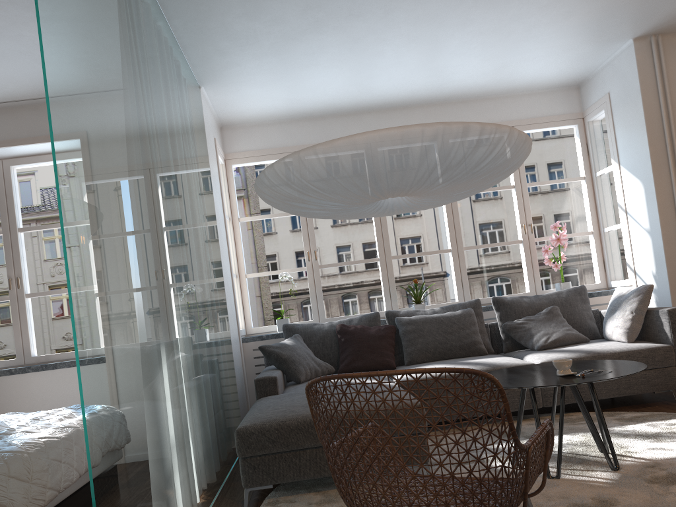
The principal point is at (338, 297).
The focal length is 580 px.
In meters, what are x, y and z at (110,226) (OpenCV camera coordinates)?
(-0.78, -0.24, 2.01)

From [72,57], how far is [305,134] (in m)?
3.77

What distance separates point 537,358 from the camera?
413 centimetres

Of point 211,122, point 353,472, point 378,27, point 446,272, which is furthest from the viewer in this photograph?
point 446,272

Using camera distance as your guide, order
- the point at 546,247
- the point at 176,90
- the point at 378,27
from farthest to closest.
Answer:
the point at 546,247, the point at 378,27, the point at 176,90

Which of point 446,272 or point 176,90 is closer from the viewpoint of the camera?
point 176,90

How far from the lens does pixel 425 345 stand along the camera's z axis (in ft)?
15.0

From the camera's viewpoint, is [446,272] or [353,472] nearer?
[353,472]

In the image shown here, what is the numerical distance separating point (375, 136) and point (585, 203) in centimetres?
3301

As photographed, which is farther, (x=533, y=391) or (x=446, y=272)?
(x=446, y=272)

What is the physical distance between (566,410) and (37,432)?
3.41 meters

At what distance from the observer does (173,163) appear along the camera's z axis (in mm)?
3190

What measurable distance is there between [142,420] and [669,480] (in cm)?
220

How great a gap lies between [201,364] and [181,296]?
18.3 inches

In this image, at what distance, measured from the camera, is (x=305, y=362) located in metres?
4.38

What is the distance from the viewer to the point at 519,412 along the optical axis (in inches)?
120

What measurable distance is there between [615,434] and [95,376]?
2.90m

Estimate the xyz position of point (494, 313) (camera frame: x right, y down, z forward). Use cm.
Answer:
(139, 14, 519)

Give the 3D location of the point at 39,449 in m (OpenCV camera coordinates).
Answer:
(-1.32, 0.67, 2.58)

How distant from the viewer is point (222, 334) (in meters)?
4.10

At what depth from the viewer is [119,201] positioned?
215cm

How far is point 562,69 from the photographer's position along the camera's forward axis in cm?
514

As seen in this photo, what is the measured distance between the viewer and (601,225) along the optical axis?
18.1 feet
